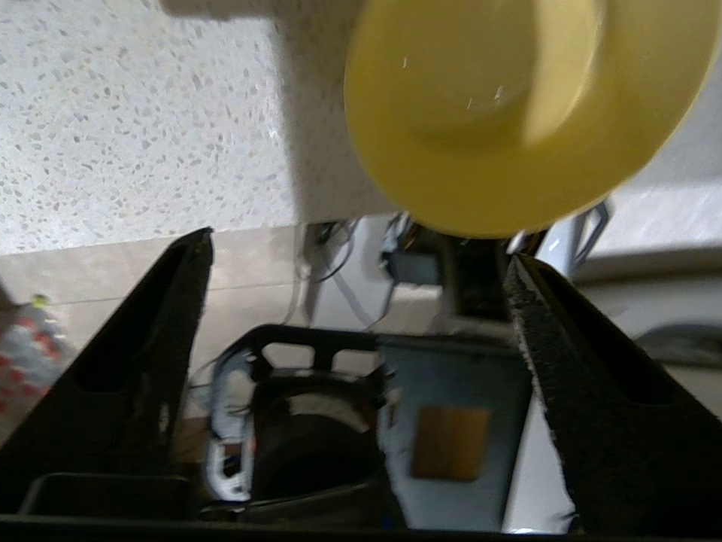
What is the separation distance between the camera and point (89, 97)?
8.51 inches

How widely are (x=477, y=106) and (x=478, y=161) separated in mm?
26

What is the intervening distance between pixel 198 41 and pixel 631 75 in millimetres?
189

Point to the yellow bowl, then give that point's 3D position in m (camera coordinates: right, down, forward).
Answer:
(532, 114), at (0.082, -0.076, 0.247)

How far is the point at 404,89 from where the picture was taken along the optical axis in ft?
0.755

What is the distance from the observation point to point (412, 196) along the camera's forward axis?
0.735 ft

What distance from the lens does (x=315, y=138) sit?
0.243m

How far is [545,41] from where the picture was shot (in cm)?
22.9

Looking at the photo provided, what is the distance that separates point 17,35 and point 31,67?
1.3cm

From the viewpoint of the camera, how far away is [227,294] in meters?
1.325

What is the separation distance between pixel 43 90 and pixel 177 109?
6.0 centimetres

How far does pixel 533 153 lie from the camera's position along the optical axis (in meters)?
0.249

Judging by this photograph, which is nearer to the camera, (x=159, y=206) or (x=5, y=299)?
(x=159, y=206)

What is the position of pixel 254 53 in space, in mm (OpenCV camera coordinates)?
(-48, -97, 215)

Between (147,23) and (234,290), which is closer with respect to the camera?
(147,23)

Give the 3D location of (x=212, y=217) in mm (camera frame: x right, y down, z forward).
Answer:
(-81, -29, 259)

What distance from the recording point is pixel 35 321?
52.41 inches
